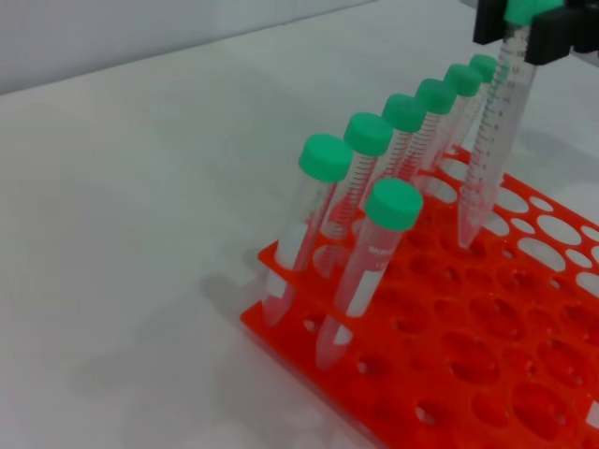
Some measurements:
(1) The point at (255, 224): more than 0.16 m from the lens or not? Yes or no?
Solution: Yes
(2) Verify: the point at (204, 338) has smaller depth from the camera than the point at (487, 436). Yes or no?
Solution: No
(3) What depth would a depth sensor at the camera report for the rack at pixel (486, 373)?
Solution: 0.256 m
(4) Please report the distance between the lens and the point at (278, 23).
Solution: 0.627 m
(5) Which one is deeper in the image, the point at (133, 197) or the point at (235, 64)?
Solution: The point at (235, 64)
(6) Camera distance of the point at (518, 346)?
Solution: 0.265 m
